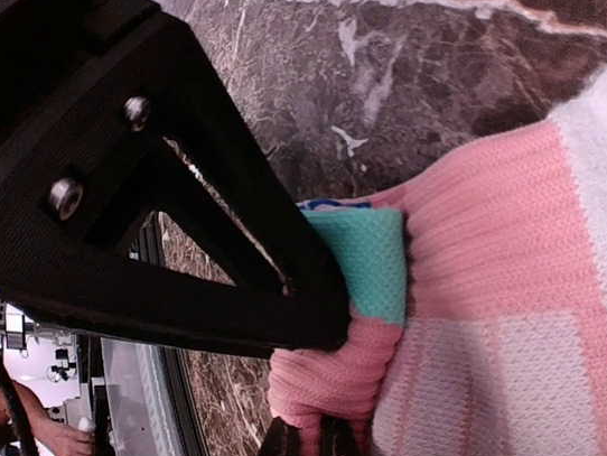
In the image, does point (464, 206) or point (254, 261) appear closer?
point (464, 206)

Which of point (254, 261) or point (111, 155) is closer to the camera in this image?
point (111, 155)

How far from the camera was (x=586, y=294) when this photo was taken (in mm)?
50

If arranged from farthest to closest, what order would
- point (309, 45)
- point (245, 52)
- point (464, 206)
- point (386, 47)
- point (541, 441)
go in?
1. point (245, 52)
2. point (309, 45)
3. point (386, 47)
4. point (464, 206)
5. point (541, 441)

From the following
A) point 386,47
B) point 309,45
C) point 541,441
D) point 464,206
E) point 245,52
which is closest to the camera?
point 541,441

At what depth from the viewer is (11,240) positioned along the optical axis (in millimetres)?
44

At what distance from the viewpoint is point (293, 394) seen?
0.083 m

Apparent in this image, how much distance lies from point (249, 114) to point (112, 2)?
110mm

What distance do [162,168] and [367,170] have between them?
0.054m

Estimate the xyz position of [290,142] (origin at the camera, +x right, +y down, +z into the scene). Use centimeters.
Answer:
(-0.5, -3.1, 13.8)

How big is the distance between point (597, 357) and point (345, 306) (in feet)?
0.176

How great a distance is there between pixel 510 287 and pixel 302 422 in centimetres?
5.5

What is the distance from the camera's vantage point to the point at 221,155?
0.249ft

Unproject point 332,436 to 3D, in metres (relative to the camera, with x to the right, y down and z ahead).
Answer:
(0.007, 0.048, 0.080)

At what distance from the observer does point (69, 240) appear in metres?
0.052

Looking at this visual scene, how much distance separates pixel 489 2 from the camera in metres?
0.072

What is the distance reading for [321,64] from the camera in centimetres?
12.6

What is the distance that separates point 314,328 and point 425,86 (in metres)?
0.064

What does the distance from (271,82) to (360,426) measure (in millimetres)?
134

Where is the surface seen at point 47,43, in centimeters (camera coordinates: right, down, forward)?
(-4.5, -3.3, 5.2)

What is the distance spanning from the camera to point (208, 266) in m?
0.195

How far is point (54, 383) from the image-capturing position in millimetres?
2548

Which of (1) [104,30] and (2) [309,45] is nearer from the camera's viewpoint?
(1) [104,30]
